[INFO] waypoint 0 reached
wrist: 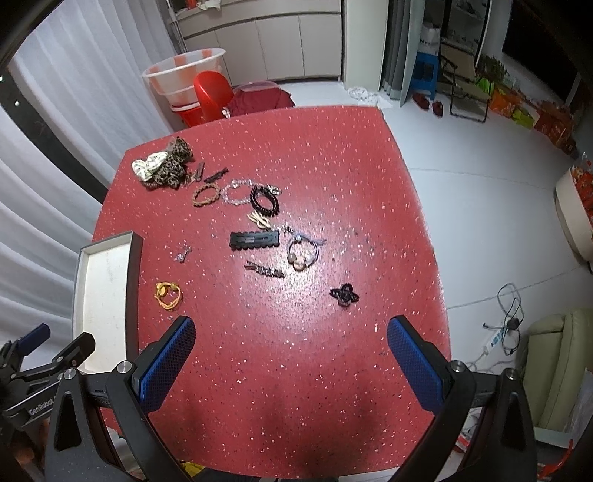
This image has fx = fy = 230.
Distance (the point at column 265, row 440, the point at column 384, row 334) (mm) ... 236
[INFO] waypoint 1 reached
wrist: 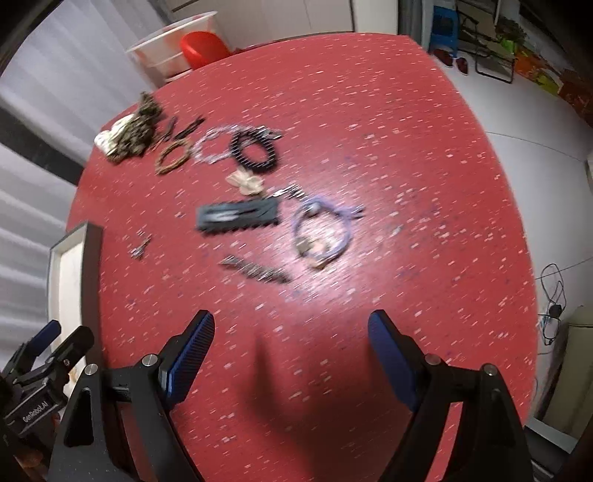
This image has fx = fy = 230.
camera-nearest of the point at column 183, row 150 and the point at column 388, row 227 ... point at column 388, row 227
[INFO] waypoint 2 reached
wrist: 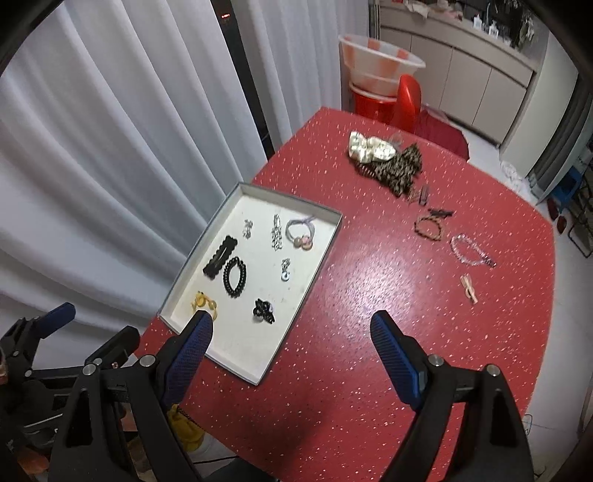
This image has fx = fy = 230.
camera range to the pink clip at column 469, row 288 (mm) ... 297
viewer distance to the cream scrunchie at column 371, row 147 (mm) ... 408
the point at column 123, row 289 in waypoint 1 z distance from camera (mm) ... 226
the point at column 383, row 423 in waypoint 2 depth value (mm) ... 246
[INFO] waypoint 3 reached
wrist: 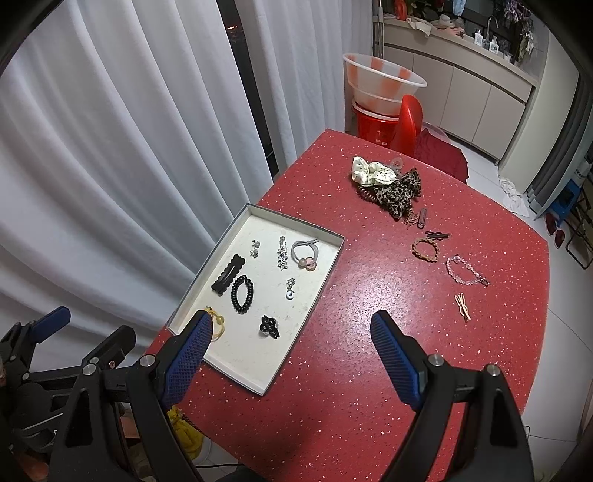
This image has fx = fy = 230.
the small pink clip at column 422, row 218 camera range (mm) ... 411
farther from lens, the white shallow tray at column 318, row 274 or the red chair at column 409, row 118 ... red chair
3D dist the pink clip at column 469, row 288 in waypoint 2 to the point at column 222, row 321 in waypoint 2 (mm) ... 418
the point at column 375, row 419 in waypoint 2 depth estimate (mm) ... 252
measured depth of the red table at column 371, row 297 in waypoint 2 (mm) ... 328
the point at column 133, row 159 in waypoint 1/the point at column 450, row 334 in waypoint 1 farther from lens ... point at column 133, row 159 in waypoint 1
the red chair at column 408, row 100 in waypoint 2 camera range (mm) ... 607
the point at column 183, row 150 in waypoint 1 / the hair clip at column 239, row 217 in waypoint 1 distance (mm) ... 147
